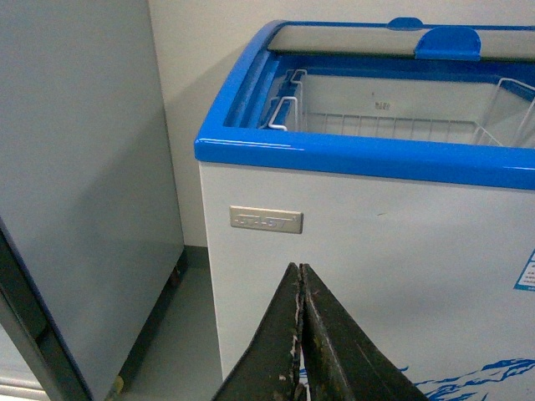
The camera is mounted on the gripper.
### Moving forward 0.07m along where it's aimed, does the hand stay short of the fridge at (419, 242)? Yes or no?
yes

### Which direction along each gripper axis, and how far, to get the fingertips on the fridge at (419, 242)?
right by 0.130m, then down by 0.112m, then forward by 0.168m

